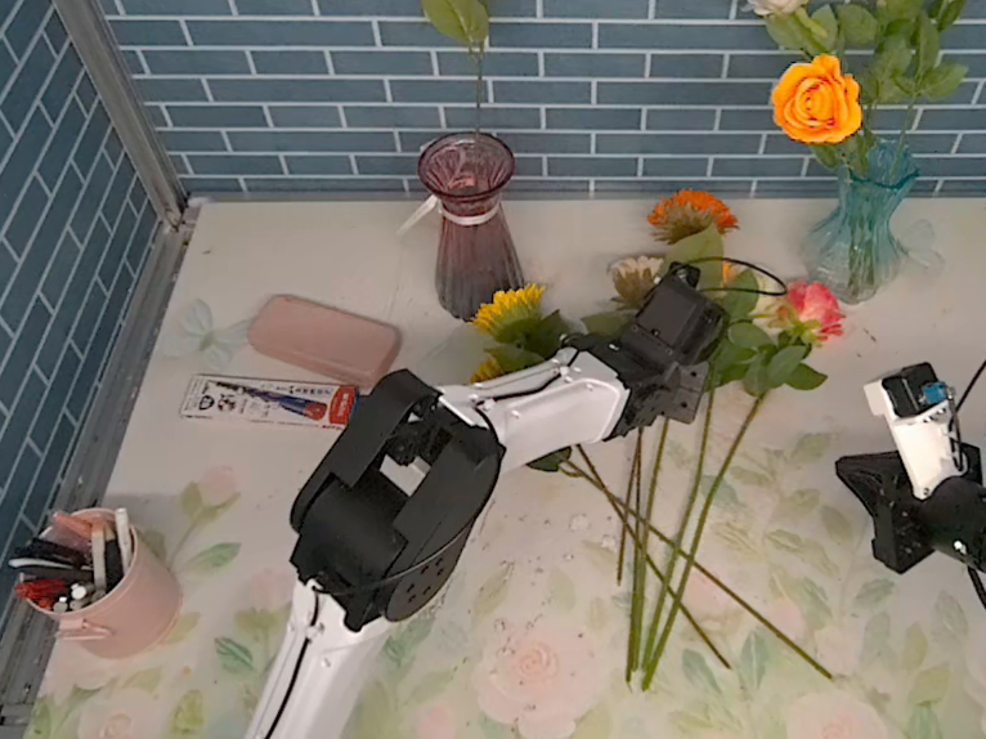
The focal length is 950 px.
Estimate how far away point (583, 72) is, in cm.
111.6
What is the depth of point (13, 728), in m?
0.845
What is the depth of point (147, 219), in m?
1.233
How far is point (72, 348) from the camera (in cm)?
104.6
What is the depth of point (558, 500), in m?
0.966
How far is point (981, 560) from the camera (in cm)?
65.4
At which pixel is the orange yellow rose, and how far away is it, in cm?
(814, 101), 82.7 cm
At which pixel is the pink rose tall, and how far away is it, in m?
(895, 34), 0.970 m
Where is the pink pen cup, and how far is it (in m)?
(104, 582), 0.823 m
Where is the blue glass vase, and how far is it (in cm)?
(856, 249), 108.3 cm
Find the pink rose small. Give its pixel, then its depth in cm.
(812, 313), 107.2 cm
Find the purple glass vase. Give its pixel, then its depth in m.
(470, 170), 1.011 m
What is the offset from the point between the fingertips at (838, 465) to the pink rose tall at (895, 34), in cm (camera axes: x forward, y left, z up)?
17.5, -10.4, 40.8
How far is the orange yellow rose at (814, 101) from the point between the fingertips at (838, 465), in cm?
31.4
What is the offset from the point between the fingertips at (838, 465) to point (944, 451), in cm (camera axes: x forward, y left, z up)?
-10.5, -4.9, 3.1
